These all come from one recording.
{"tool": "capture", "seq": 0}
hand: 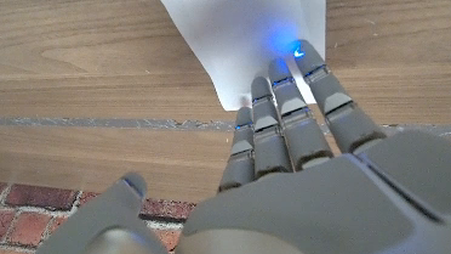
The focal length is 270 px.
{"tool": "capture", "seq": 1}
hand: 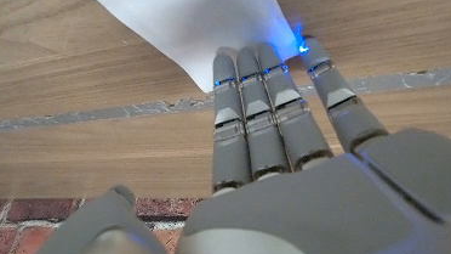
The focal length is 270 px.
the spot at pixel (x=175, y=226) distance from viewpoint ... 48cm
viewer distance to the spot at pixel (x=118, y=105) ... 25cm
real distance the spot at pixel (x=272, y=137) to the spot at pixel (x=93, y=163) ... 34cm
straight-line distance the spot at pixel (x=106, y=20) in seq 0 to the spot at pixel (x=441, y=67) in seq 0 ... 22cm
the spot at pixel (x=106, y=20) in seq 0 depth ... 18cm
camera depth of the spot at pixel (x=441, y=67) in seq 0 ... 17cm
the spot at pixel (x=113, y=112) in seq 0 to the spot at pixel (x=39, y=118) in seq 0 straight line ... 11cm
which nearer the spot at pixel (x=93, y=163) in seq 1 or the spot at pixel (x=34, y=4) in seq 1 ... the spot at pixel (x=34, y=4) in seq 1
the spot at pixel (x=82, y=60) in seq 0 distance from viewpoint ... 22cm
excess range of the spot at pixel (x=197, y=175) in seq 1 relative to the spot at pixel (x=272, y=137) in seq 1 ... 27cm
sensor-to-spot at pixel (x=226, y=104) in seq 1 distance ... 14cm
